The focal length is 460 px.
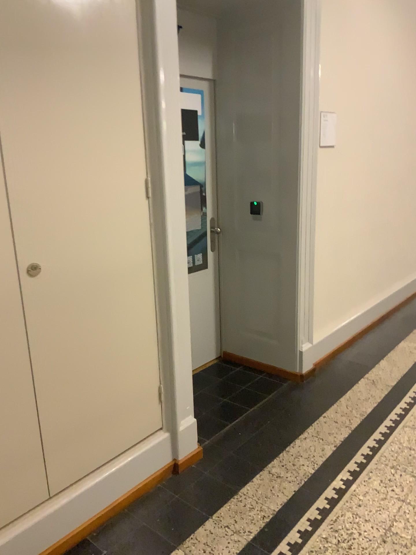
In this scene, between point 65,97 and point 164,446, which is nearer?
point 65,97

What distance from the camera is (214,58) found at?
301cm

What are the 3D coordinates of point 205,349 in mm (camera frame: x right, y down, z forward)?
(-9, 576, 3420)

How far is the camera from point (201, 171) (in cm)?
319

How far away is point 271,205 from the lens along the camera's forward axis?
2.99 meters

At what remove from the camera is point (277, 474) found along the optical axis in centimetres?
220

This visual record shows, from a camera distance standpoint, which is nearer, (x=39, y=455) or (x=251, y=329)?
(x=39, y=455)

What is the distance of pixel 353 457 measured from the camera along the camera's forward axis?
232 centimetres

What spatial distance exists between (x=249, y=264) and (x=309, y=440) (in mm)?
1234

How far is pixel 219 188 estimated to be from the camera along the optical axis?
3.19 metres

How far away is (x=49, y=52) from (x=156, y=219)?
742 mm

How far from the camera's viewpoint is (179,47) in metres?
2.72

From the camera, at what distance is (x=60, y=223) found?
1643 millimetres

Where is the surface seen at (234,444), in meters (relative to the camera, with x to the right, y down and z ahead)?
(0.14, 0.92, 2.44)

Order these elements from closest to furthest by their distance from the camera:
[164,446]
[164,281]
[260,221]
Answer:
[164,281], [164,446], [260,221]

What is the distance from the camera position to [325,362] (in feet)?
11.0

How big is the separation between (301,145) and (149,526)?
219 centimetres

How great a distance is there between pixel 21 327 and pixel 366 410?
2.05 meters

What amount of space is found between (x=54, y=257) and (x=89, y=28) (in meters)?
0.81

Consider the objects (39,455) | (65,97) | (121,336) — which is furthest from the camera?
(121,336)

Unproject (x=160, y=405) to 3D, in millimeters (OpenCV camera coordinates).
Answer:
(-221, 633, 2176)

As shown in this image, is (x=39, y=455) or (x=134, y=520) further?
(x=134, y=520)

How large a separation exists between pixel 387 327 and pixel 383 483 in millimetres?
2067
